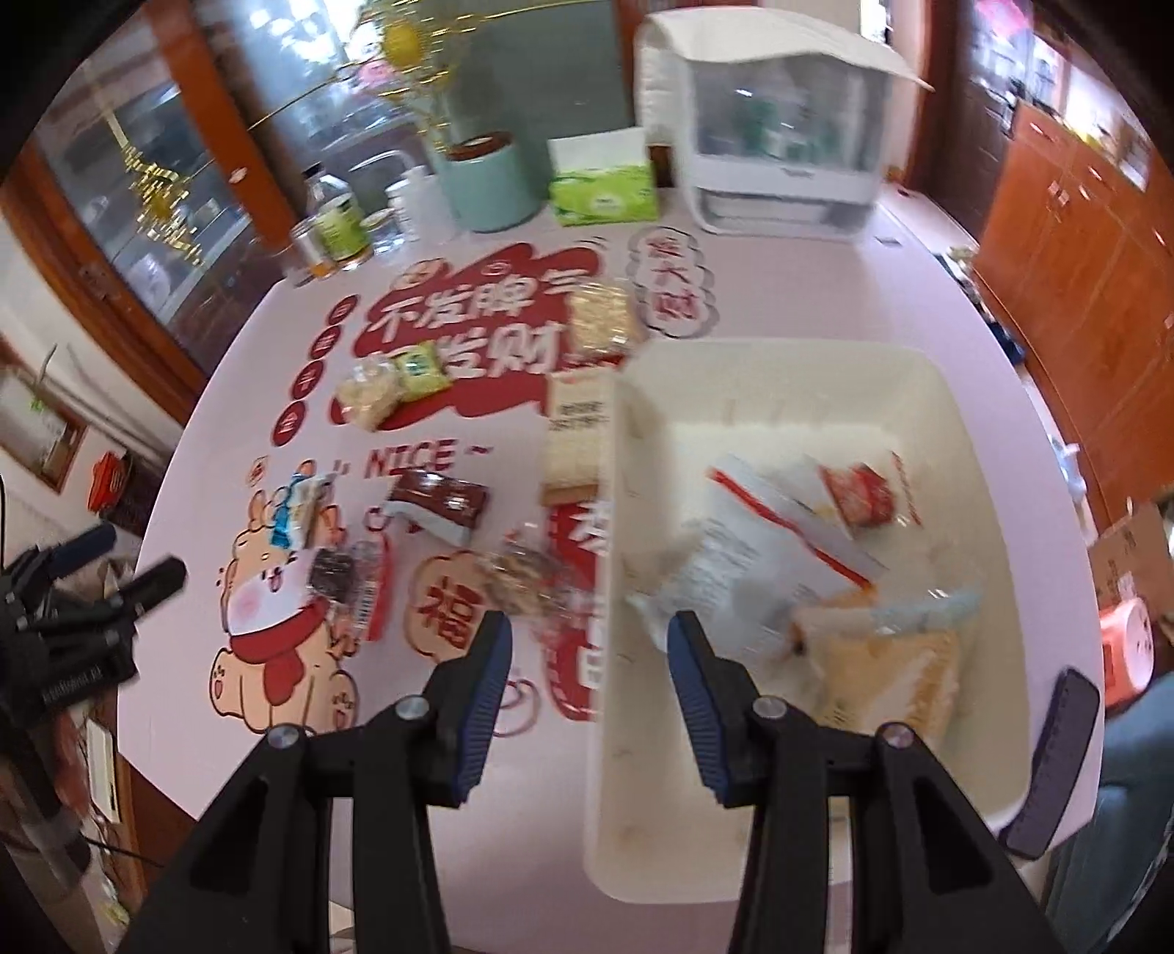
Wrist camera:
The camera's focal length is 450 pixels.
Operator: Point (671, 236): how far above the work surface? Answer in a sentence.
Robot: Point (671, 236) is 0.000 m above the work surface.
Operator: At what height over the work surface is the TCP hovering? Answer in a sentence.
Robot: To bring its tips level with the work surface, the hand must descend 0.160 m.
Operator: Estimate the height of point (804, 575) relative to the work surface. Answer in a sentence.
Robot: Measured up from the work surface, point (804, 575) is at 0.110 m.
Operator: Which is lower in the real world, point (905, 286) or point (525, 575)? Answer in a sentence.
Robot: Of point (905, 286) and point (525, 575), point (905, 286) is lower.
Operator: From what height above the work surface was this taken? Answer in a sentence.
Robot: The camera is 0.290 m above the work surface.
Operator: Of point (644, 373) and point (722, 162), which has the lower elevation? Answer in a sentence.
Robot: The one that's lower is point (644, 373).
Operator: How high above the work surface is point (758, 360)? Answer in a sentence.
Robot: Relative to the work surface, the height of point (758, 360) is 0.072 m.
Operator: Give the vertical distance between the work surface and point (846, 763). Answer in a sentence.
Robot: Measured up from the work surface, point (846, 763) is at 0.206 m.
